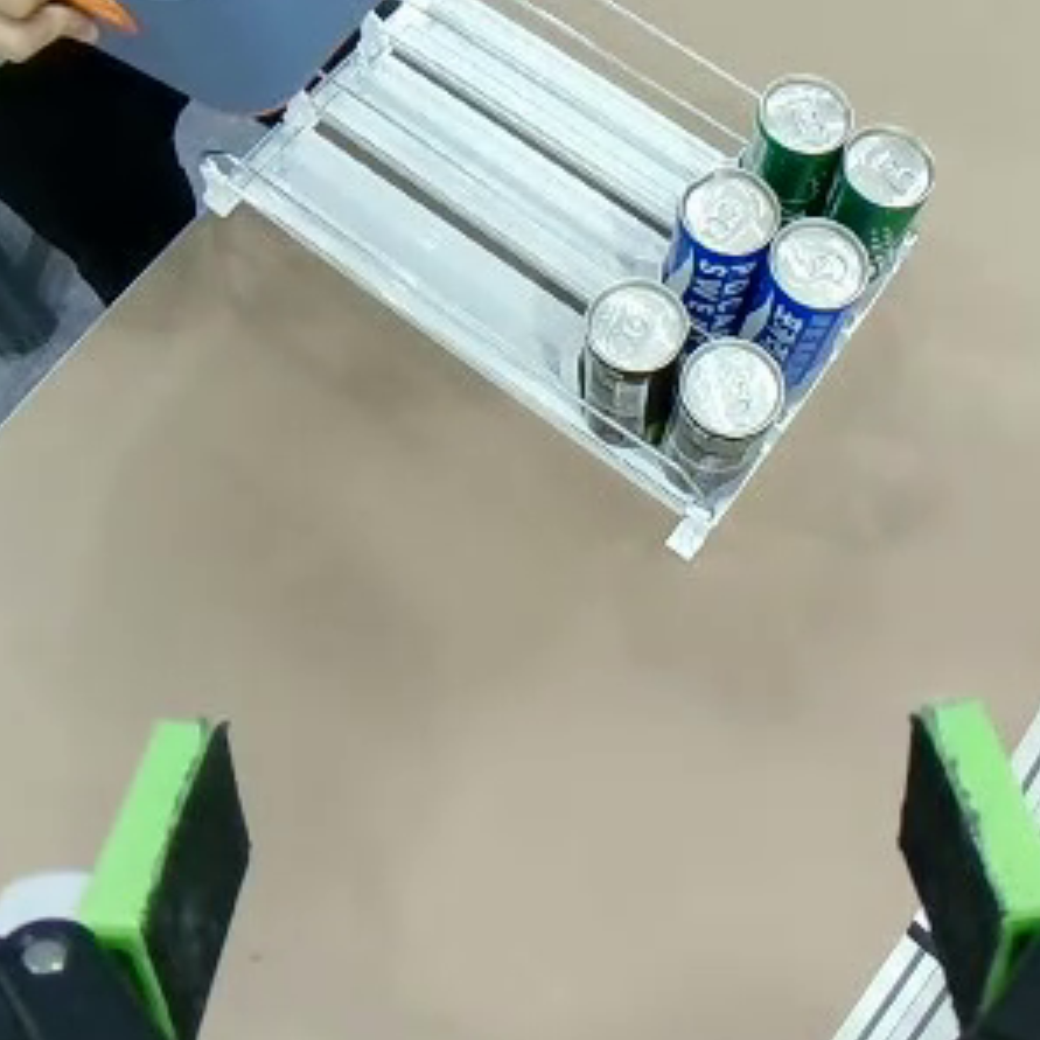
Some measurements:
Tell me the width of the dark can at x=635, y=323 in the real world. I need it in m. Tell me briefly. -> About 0.045 m.
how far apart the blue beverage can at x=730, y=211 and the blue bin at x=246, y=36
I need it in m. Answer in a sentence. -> They're about 0.255 m apart.
